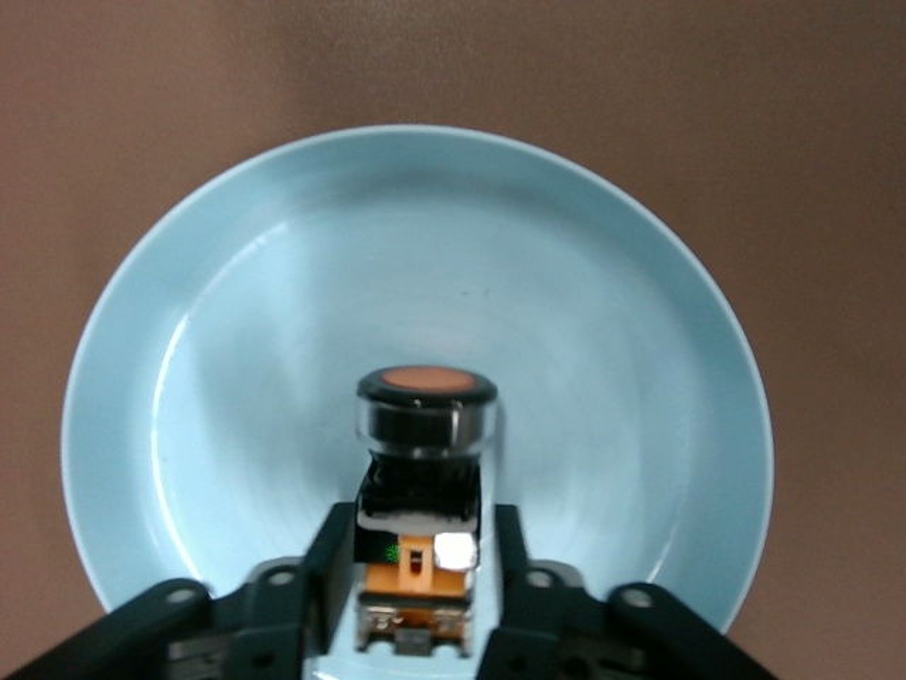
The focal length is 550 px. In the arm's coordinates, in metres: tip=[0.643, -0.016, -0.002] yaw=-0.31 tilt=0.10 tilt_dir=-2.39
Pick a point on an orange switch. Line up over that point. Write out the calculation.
Orange switch: pixel (422, 469)
Where the gripper would land: (423, 553)
Offset right in the picture ≈ 0.004 m
Offset up in the picture ≈ 0.039 m
Picture right, in the arm's axes = (cos(yaw), sin(yaw)) = (cos(-0.31), sin(-0.31)) = (0.952, -0.305)
Picture up, in the arm's axes = (-sin(yaw), cos(yaw)) = (0.305, 0.952)
Move = offset right · picture right + offset up · picture up = 0.004 · (0.952, -0.305) + 0.039 · (0.305, 0.952) = (0.016, 0.036) m
Goal = tip + move = (0.643, -0.016) + (0.016, 0.036) = (0.659, 0.020) m
Length of the move = √(0.016² + 0.036²) = 0.039 m
Lined up before moving (within 0.02 m)? 0.039 ≥ 0.02, so no
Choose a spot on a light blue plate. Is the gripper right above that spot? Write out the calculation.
Light blue plate: pixel (228, 354)
Where the gripper would land: (423, 553)
Offset right in the picture ≈ -0.052 m
Offset up in the picture ≈ 0.062 m
Picture right, in the arm's axes = (cos(yaw), sin(yaw)) = (cos(-0.31), sin(-0.31)) = (0.952, -0.305)
Picture up, in the arm's axes = (-sin(yaw), cos(yaw)) = (0.305, 0.952)
Move = offset right · picture right + offset up · picture up = -0.052 · (0.952, -0.305) + 0.062 · (0.305, 0.952) = (-0.031, 0.075) m
Goal = tip + move = (0.643, -0.016) + (-0.031, 0.075) = (0.612, 0.059) m
Length of the move = √((-0.031)² + 0.075²) = 0.081 m
Lined up (within 0.02 m)? 0.081 ≥ 0.02, so no
